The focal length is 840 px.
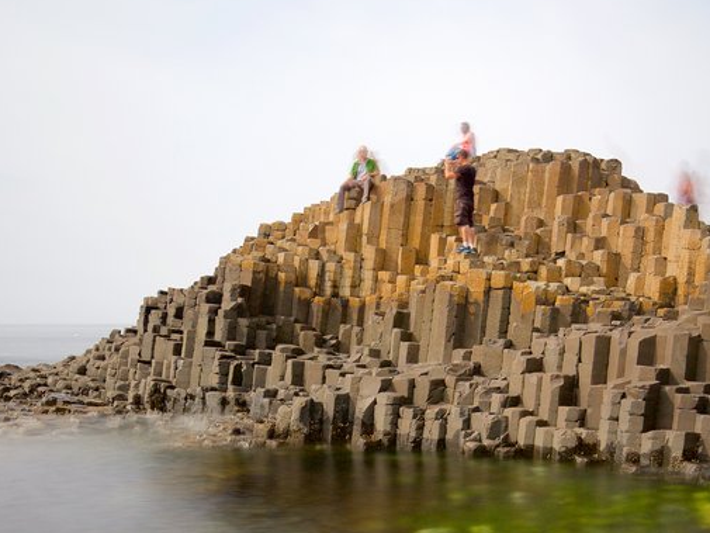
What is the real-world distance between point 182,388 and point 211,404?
138 centimetres

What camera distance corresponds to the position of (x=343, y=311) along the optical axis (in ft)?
67.1

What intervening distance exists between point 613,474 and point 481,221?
11380 mm

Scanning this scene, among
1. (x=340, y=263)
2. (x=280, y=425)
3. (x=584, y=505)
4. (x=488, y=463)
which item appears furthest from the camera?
(x=340, y=263)

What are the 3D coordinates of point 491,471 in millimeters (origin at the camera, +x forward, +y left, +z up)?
(12148, -2000, -3028)

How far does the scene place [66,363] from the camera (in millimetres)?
27736

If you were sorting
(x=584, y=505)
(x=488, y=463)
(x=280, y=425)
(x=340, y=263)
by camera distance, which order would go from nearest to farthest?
1. (x=584, y=505)
2. (x=488, y=463)
3. (x=280, y=425)
4. (x=340, y=263)

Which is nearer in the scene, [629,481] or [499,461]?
[629,481]

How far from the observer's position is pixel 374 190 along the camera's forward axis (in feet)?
71.4

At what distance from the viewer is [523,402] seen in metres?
13.8

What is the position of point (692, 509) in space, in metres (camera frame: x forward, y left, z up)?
(9.05, -3.83, -2.78)

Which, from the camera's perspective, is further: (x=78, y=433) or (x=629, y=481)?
(x=78, y=433)

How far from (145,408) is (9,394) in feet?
14.9

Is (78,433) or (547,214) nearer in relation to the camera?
(78,433)

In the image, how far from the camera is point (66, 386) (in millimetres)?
23523

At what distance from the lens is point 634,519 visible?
29.2 ft

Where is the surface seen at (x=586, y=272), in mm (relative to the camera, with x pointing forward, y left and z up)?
(17786, -5013, -109)

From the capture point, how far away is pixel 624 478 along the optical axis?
1099 cm

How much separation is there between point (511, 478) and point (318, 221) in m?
13.3

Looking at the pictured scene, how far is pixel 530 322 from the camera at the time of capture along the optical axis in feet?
51.7

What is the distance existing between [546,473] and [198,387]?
988 cm

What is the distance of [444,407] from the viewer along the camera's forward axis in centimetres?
1441

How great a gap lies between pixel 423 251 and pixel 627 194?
5.11 m
